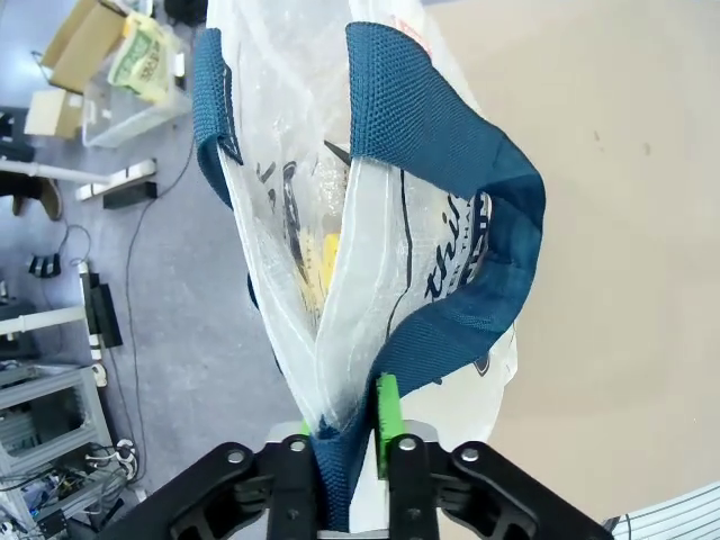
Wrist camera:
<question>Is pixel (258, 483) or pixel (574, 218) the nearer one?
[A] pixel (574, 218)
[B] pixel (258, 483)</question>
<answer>B</answer>
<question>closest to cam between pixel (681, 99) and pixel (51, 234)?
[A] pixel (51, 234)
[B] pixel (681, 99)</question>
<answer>B</answer>
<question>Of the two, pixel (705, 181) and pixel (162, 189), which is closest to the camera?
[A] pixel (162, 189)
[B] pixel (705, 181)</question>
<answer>B</answer>
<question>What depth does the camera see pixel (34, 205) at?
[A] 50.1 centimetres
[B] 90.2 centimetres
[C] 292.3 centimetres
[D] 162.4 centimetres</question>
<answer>D</answer>
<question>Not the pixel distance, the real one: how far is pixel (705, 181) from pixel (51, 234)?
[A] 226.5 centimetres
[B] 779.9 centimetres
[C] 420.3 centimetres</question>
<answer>A</answer>
